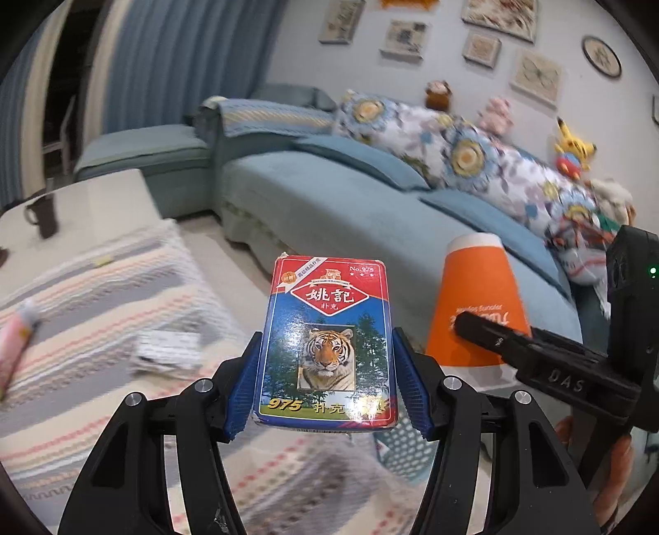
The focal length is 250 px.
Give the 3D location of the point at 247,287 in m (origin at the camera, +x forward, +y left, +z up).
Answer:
(0.957, 0.322, -0.058)

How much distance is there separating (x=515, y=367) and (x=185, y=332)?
13.19 inches

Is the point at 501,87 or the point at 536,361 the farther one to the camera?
the point at 501,87

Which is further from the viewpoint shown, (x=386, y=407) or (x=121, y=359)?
(x=121, y=359)

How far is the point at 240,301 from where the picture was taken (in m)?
0.891

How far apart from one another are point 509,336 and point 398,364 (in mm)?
73

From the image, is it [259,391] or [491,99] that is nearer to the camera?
[259,391]

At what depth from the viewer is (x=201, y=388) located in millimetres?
72

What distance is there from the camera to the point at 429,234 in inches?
26.45

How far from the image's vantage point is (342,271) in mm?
133

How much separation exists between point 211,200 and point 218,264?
0.446m

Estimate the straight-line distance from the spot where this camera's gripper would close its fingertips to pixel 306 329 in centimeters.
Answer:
2.3

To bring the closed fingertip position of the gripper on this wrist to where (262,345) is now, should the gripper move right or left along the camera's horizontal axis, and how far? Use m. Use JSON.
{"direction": "left", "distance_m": 0.029}

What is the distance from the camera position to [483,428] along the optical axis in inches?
2.39

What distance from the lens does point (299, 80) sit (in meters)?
1.673

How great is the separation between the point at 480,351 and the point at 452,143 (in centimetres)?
113.1

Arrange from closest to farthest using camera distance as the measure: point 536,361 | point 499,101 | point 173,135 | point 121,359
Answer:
point 536,361, point 121,359, point 499,101, point 173,135

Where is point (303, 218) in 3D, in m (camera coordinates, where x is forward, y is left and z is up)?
(0.774, 0.080, 0.166)

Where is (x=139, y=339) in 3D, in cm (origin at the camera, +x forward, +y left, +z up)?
(23.9, 23.3, -8.2)

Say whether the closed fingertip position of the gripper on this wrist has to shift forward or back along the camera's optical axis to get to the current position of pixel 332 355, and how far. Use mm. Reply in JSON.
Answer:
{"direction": "back", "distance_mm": 25}

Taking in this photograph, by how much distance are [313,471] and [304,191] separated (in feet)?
2.418

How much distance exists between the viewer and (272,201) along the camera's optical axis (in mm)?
850

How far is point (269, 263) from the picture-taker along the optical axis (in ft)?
3.187

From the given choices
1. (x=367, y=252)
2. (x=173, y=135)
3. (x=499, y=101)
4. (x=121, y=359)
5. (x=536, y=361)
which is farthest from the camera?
(x=173, y=135)

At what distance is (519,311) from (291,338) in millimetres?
157

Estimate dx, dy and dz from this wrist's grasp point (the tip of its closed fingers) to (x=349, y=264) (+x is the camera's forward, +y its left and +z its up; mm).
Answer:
(5, -11, 39)

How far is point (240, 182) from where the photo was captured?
37.83 inches
